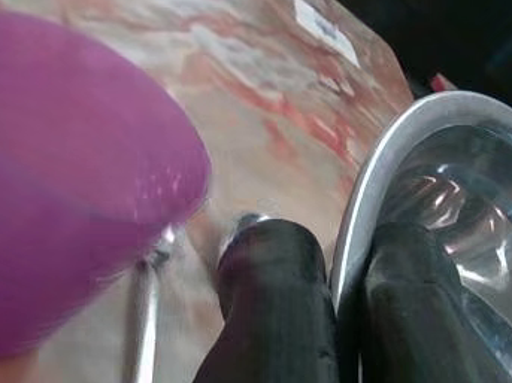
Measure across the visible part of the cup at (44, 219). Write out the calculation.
Actual span ≈ 9.9 cm
Edge pixels: (10, 356), (91, 39)
Span in pixels = √((91 − 10)² + (356 − 39)²) = 327 px
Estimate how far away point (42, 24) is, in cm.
17.1
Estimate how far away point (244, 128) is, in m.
0.403
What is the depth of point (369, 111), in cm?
61.9
